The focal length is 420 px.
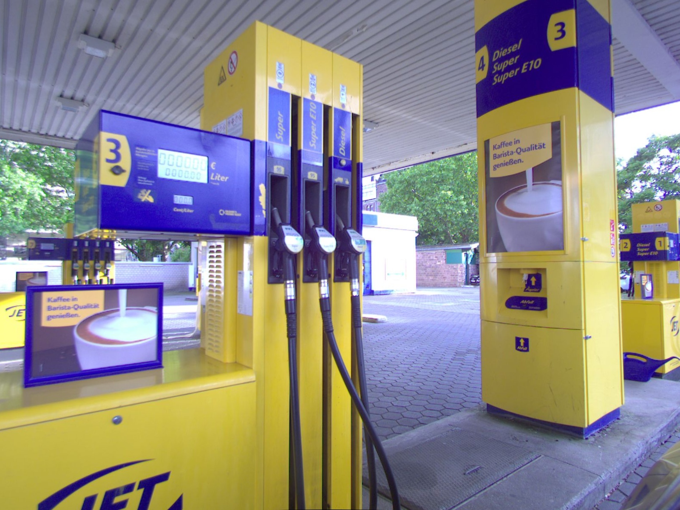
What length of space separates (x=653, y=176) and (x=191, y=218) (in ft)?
93.6

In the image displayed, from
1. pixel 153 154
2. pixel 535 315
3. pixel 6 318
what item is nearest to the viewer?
pixel 153 154

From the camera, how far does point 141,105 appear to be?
4.06ft

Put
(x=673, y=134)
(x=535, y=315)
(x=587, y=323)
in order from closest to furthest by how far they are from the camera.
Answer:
1. (x=587, y=323)
2. (x=535, y=315)
3. (x=673, y=134)

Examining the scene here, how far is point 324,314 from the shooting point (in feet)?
34.2

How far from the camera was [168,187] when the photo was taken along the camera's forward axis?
144 cm

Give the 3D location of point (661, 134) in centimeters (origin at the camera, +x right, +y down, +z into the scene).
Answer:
(1724, -622, 2287)

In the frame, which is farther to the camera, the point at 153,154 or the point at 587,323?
the point at 587,323

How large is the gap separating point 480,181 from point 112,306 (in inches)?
260

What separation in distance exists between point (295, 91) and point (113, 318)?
24.0 ft

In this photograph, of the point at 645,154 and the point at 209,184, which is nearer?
the point at 209,184

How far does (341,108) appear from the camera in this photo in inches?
65.2

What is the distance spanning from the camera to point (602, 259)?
350 centimetres

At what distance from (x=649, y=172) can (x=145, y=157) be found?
28.8 m

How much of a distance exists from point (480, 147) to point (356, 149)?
253cm

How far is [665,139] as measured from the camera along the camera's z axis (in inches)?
911

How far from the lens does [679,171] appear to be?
84.2 ft

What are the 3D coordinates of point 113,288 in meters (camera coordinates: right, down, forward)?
(-4.03, 0.57, 7.45)

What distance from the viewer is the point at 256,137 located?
141 centimetres

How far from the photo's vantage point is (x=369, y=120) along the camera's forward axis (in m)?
1.77

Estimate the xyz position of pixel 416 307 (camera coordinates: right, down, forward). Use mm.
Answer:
(2984, 1957, 16514)

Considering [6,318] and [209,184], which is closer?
[209,184]

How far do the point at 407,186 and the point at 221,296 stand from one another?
33.5 m
